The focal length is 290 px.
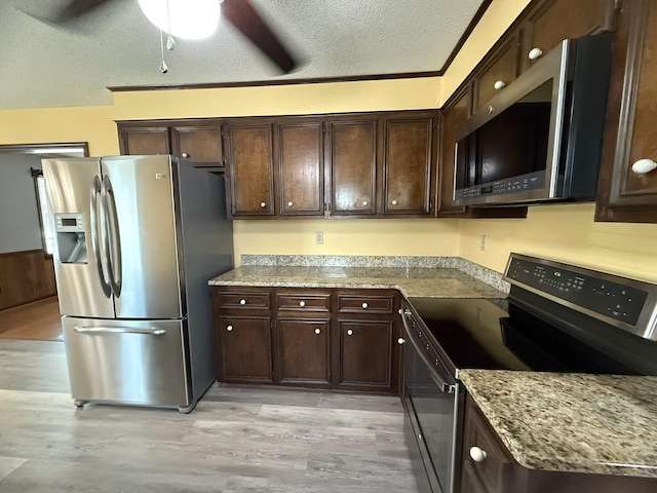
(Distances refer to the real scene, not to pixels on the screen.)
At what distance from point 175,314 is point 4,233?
467 cm

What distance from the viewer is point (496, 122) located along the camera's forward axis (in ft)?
4.21

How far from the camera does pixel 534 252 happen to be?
1589 mm

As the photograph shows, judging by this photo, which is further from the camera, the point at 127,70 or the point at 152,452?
the point at 127,70

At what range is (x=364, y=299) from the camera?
2.25 metres

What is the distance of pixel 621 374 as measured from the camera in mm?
894

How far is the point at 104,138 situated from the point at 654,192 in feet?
13.1

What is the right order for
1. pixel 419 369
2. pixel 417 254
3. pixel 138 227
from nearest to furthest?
pixel 419 369 < pixel 138 227 < pixel 417 254

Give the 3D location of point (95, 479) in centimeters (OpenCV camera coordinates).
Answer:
(-132, 132, 166)

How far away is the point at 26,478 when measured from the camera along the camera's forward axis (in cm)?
167

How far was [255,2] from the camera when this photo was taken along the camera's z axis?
5.15ft

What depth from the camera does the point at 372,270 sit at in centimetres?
268

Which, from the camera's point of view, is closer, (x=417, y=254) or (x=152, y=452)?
(x=152, y=452)

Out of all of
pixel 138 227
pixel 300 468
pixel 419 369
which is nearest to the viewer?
pixel 419 369

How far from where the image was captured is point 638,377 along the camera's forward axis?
88 centimetres

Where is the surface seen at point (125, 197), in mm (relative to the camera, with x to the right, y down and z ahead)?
(-1401, -337, 2020)

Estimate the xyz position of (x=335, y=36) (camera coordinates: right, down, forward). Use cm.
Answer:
(4, -138, 192)

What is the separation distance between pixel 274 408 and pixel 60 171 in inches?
90.3

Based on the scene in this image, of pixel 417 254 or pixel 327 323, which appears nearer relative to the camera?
pixel 327 323

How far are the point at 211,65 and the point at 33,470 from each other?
2.90 metres

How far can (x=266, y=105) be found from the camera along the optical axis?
103 inches

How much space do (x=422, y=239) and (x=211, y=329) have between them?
6.74 feet

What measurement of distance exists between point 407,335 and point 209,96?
2602mm
